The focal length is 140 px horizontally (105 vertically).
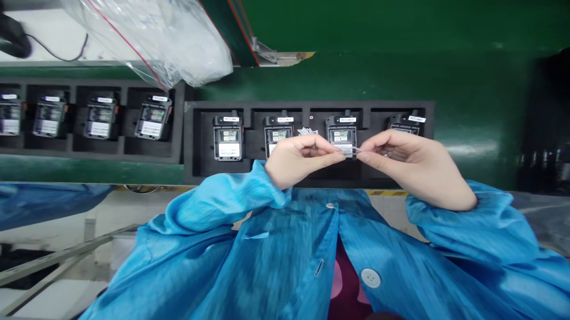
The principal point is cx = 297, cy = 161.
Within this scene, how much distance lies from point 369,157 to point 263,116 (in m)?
0.240

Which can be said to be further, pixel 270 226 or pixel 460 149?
pixel 460 149

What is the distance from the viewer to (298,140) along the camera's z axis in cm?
17.2

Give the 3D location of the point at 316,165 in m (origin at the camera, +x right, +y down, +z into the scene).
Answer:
(0.023, 0.006, 0.172)

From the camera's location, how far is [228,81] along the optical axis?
324 mm

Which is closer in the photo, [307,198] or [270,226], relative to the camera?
[270,226]

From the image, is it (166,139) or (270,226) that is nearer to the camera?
(270,226)

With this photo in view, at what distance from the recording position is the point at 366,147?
0.164 meters

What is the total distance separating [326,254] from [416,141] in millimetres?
199

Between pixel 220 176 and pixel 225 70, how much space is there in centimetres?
26.4

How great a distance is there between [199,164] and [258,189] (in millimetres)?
224

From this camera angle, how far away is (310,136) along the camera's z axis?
0.577ft

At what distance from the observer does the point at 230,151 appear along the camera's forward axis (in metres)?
0.288

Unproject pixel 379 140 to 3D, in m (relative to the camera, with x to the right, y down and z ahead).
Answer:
(0.093, -0.032, 0.158)

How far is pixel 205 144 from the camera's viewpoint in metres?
0.302

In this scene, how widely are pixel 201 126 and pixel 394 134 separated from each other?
14.00 inches

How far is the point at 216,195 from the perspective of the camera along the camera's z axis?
184 mm

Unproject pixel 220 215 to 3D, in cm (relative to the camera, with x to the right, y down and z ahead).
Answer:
(-10.9, 10.2, 19.7)

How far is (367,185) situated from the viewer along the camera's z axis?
305mm

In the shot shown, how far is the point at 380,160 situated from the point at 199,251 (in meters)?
0.250

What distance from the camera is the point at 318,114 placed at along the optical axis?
0.955ft
